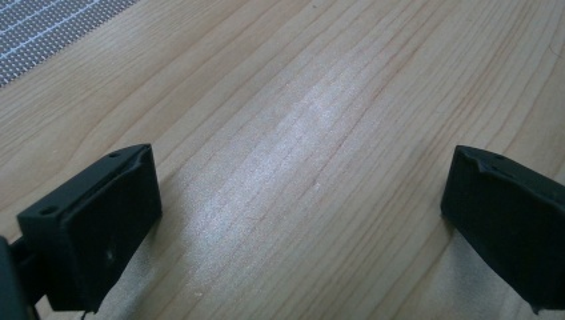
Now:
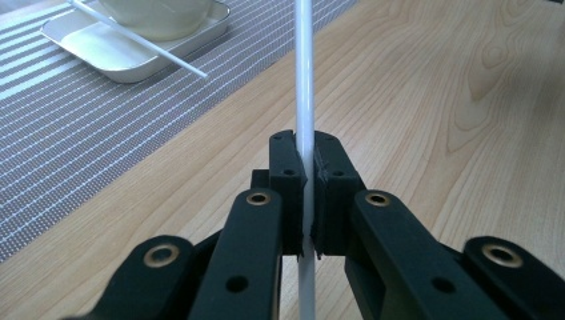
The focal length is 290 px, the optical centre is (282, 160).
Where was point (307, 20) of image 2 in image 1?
out of view
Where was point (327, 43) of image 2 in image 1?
out of view
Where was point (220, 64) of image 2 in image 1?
out of view
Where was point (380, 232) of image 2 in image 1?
on the gripper
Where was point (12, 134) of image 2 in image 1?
out of view
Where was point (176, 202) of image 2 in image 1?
[153, 93]
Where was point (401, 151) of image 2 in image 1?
[515, 38]
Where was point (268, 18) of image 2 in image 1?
out of view
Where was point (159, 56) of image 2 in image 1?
out of view
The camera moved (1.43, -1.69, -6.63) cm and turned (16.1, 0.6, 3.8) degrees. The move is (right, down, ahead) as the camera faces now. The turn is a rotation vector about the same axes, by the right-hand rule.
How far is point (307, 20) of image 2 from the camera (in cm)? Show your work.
Match in image 1: out of view, so can't triangulate
Depth by eye ≈ 9.6 cm
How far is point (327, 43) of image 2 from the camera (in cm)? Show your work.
Match in image 1: out of view, so can't triangulate
Depth by eye ≈ 29.8 cm
